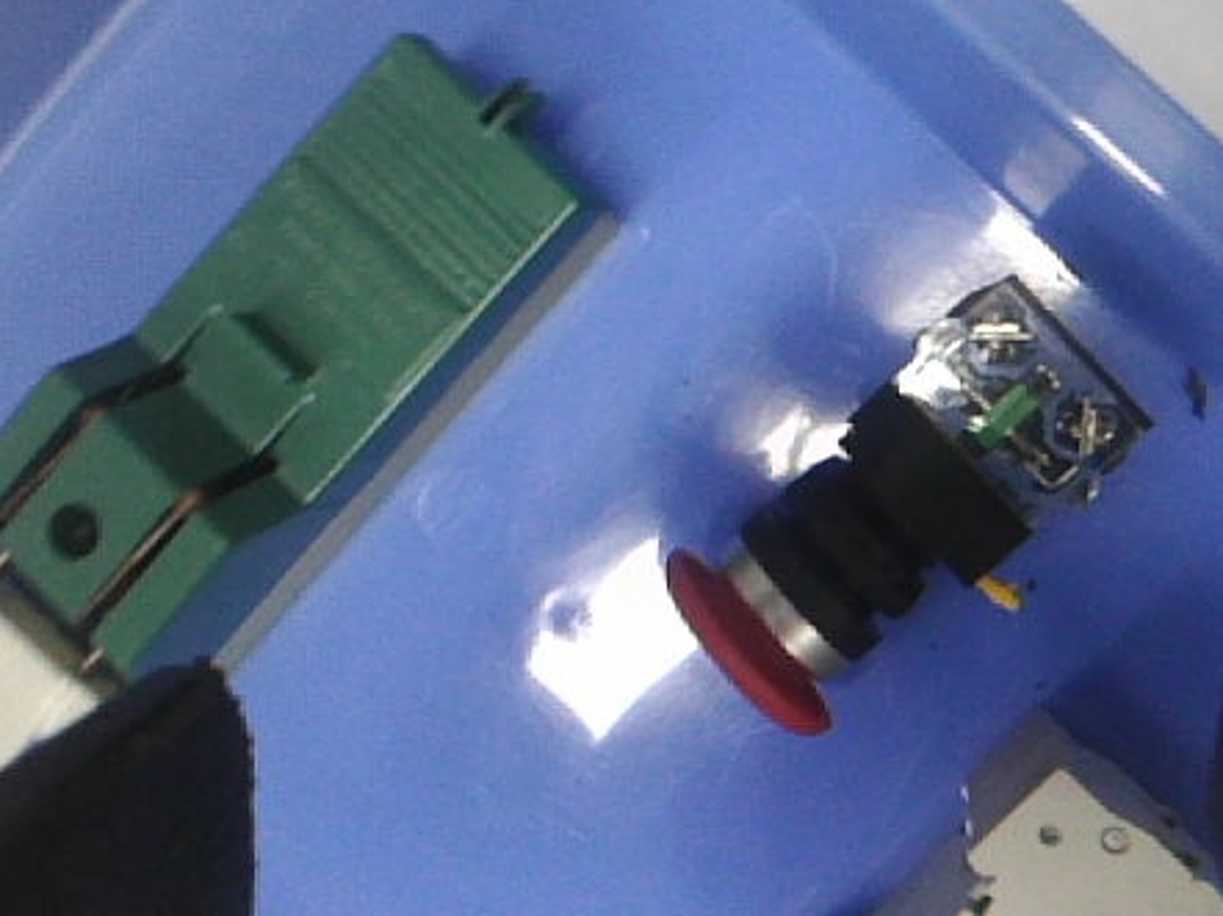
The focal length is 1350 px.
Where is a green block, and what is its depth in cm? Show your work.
Position in the image: (195, 433)
Edge pixels: (28, 590), (511, 122)
Span in the image = √((511 − 28)² + (590 − 122)²) = 673 px
Physical span ≈ 10.6 cm
Distance = focal length × physical span / span in the image = 1350 × 10.6 / 673 = 21.3 cm
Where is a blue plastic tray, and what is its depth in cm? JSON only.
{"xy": [546, 853], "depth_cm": 25.2}
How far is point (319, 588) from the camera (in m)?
0.256
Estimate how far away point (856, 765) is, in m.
0.243
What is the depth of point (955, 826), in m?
0.240
